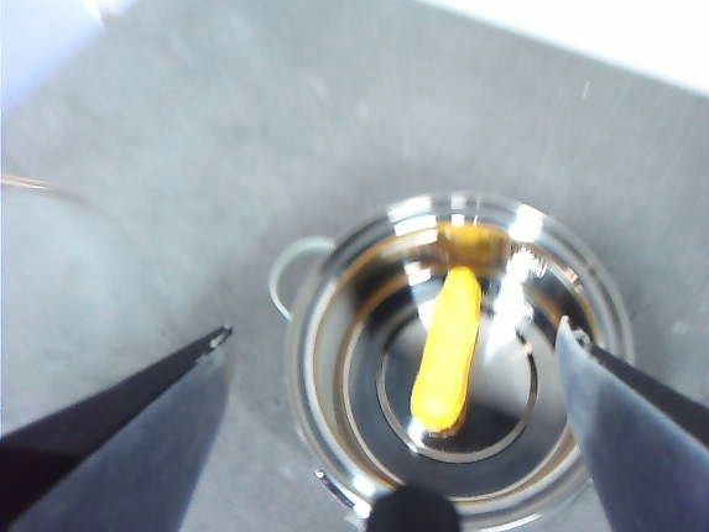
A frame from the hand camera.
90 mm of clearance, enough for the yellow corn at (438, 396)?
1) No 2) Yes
2)
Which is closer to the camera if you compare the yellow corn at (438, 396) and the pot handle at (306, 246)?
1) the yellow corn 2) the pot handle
1)
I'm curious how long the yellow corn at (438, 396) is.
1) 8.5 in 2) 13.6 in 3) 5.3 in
3)
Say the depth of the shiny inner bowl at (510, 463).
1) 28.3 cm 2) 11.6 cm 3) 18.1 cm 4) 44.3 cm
4)
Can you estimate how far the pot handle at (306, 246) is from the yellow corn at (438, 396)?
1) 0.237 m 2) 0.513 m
1)
